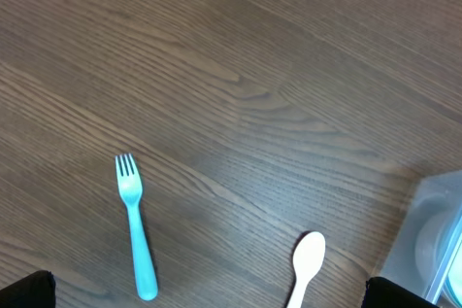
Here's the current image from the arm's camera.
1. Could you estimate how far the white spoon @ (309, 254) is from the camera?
~34.7 cm
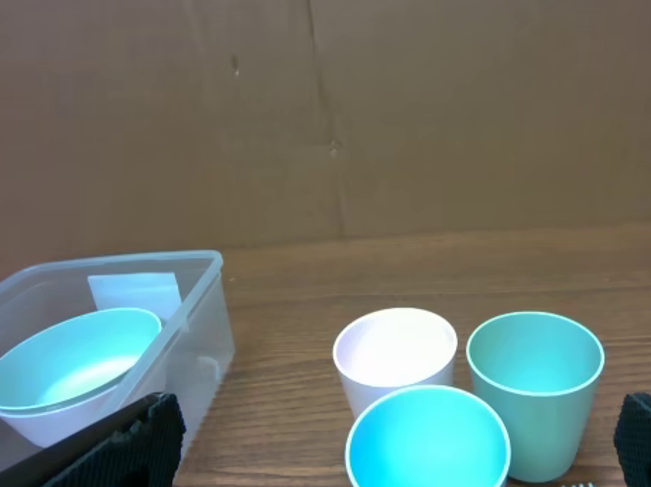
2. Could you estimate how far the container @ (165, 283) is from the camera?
~40.3 cm
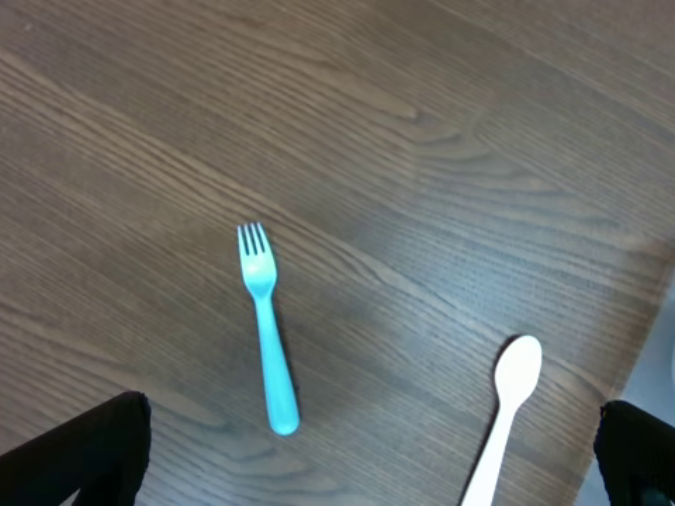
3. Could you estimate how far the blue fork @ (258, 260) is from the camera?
~34.4 cm
